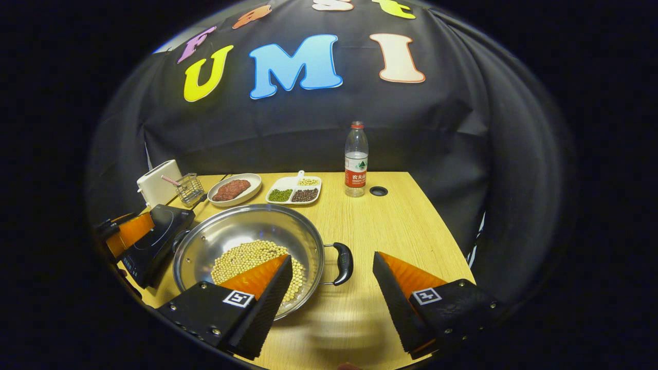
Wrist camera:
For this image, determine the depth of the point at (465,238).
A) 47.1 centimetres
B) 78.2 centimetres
A)
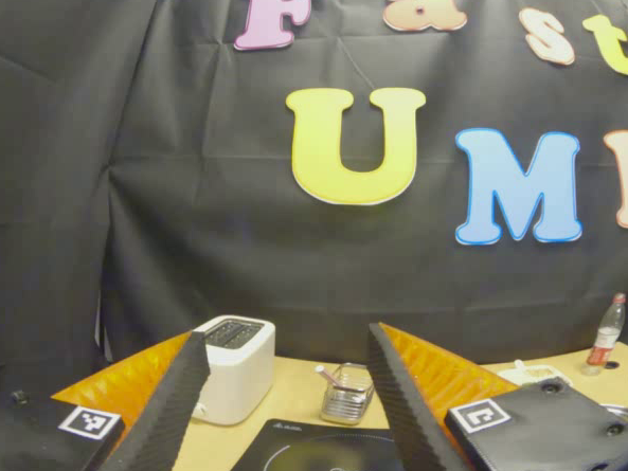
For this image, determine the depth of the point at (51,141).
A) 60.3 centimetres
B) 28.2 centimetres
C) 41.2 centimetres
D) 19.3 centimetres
A)
